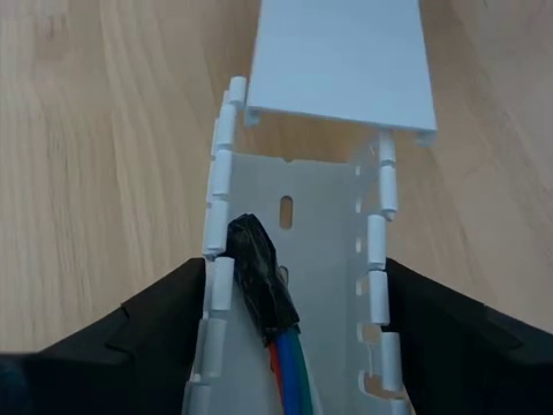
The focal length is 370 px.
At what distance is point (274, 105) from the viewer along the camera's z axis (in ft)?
0.314

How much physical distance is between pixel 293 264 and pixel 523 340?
2.82 inches

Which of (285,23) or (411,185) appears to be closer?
(285,23)

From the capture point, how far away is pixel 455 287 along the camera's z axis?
13.7 cm

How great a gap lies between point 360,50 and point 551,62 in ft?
0.441

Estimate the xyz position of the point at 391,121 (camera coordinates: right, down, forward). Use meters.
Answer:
(0.030, -0.023, 0.099)

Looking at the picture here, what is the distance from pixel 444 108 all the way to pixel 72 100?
0.157m

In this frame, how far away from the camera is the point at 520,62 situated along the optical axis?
7.15 inches

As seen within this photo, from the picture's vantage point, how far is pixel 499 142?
16.4 centimetres

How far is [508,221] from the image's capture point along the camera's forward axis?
15.0 centimetres

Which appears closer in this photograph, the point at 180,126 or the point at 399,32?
the point at 399,32

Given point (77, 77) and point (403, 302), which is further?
point (77, 77)

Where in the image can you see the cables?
(286, 369)

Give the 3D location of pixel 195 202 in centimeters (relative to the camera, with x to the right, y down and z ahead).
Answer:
(-3.0, -0.2, 13.8)

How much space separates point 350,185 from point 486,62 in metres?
0.103

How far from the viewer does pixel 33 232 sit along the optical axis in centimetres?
12.7

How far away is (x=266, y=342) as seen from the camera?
4.27 inches

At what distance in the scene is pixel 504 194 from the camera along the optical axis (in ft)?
0.506
